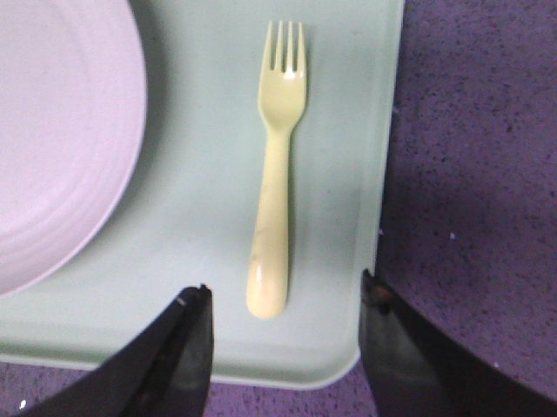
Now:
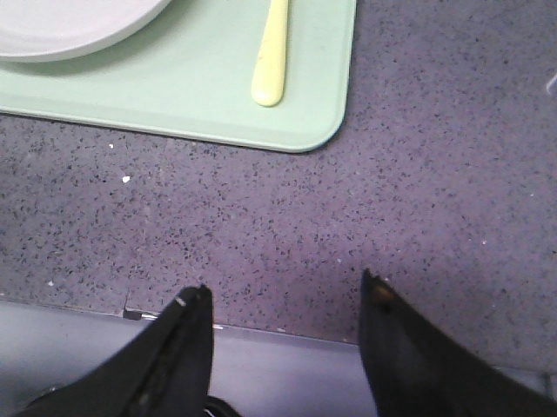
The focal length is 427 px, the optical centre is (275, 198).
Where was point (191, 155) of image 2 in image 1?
hidden
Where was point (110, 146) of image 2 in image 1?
hidden
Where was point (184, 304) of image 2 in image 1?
on the gripper
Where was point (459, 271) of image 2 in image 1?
out of view
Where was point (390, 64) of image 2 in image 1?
[428, 242]
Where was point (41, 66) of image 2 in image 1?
out of view
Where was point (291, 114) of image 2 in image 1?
[300, 325]
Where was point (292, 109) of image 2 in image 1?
[301, 318]
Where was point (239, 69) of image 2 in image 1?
[229, 260]
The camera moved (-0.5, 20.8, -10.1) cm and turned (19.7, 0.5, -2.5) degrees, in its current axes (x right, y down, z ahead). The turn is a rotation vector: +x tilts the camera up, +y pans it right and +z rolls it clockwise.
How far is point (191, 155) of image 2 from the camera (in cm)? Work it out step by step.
Match in image 1: hidden, so can't triangulate
Estimated depth: about 29.4 cm
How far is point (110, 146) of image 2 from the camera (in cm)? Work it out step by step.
Match in image 1: hidden, so can't triangulate
Estimated depth: about 29.6 cm
